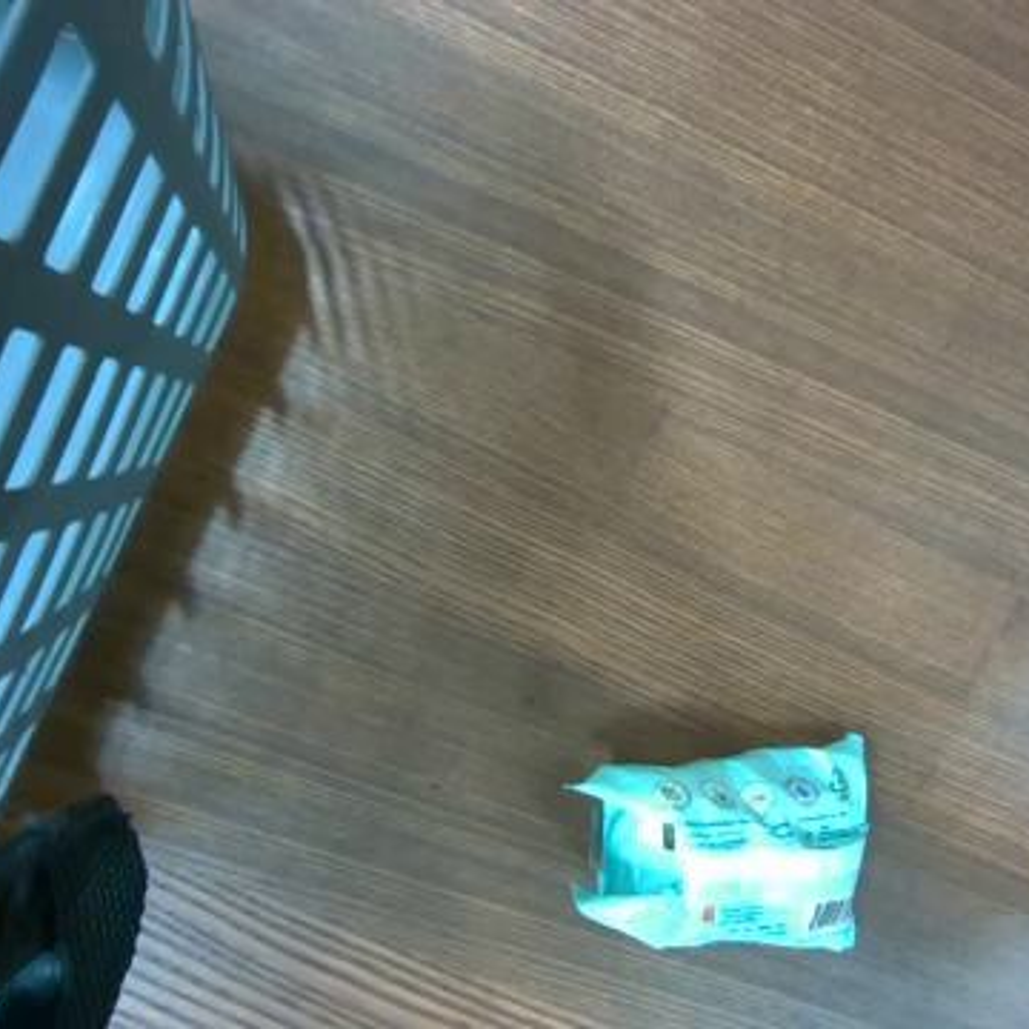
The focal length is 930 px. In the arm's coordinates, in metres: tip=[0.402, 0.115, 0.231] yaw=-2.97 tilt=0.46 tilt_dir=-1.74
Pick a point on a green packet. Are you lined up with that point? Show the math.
Green packet: at (727, 847)
Where the gripper would land: (494, 594)
Offset right in the picture ~ 0.077 m
Offset up in the picture ~ -0.083 m
Picture right, in the arm's axes = (cos(yaw), sin(yaw)) = (cos(-2.97), sin(-2.97)) = (-0.985, -0.171)
Picture up, in the arm's axes = (-sin(yaw), cos(yaw)) = (0.171, -0.985)
Move = offset right * picture right + offset up * picture up = 0.077 * (-0.985, -0.171) + (-0.083) * (0.171, -0.985) = (-0.090, 0.069) m
New position = tip + move = (0.402, 0.115) + (-0.090, 0.069) = (0.312, 0.184) m
Distance to move = sqrt((-0.090)**2 + 0.069**2) = 0.113 m
Lined up (within 0.02 m)? 0.113 >= 0.02, so no
